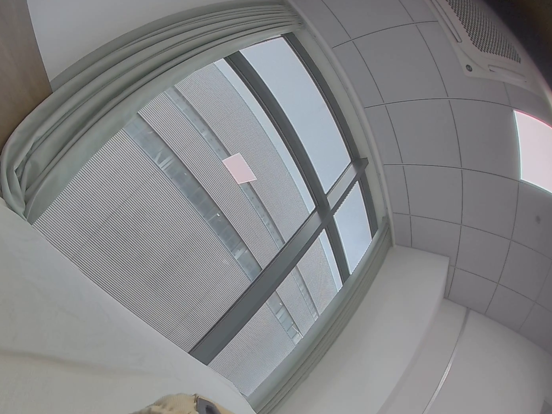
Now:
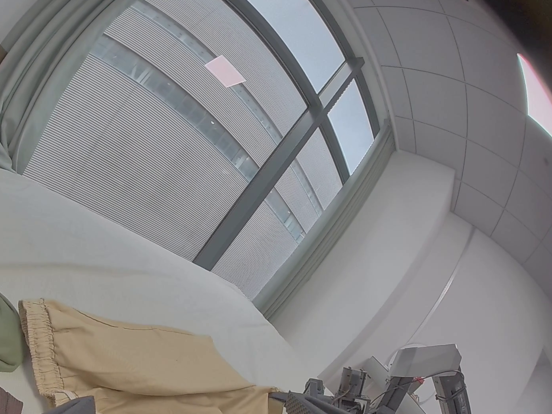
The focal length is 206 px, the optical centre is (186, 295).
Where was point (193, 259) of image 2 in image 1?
[190, 350]
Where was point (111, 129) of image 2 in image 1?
[130, 204]
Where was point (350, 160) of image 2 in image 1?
[350, 261]
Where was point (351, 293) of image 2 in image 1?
[348, 393]
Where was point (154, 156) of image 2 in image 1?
[167, 241]
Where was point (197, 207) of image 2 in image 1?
[200, 299]
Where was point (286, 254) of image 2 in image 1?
[282, 353]
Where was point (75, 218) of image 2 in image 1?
[72, 290]
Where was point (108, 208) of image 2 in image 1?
[110, 284]
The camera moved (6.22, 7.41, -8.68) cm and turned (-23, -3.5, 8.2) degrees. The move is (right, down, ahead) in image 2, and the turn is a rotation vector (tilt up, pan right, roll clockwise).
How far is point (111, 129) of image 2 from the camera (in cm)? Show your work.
In image 1: (130, 204)
Lens distortion: too large to triangulate
Depth ≈ 83.8 cm
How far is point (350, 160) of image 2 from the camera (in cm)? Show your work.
In image 1: (350, 261)
Lens distortion: too large to triangulate
Depth ≈ 150.6 cm
